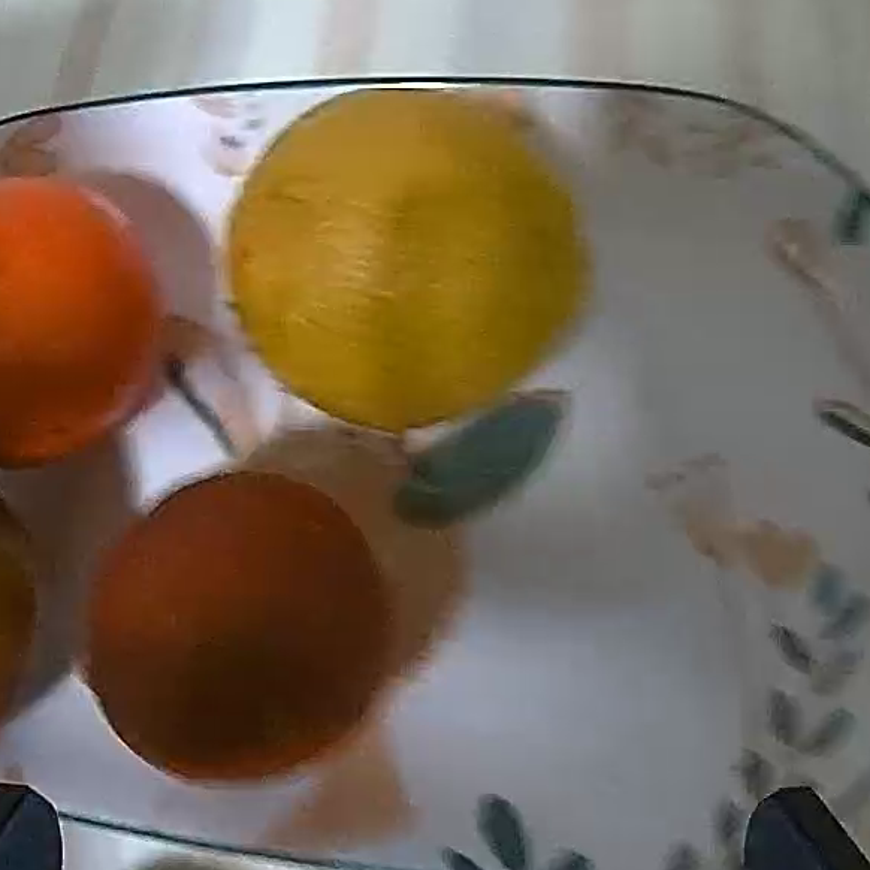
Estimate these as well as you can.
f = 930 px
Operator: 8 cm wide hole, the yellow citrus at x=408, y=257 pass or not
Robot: Yes
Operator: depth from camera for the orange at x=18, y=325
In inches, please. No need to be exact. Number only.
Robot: 6
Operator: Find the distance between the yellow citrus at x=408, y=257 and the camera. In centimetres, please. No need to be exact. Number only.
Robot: 14
